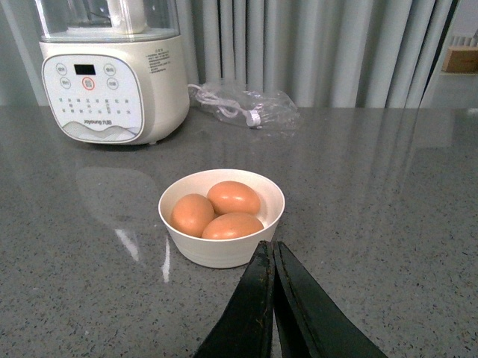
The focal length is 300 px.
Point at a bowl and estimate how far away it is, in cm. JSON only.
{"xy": [233, 253], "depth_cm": 24.9}
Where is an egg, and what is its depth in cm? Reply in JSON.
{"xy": [231, 225], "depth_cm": 25.6}
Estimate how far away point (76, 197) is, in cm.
37.7
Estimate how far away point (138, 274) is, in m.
0.266
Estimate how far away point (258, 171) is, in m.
0.434
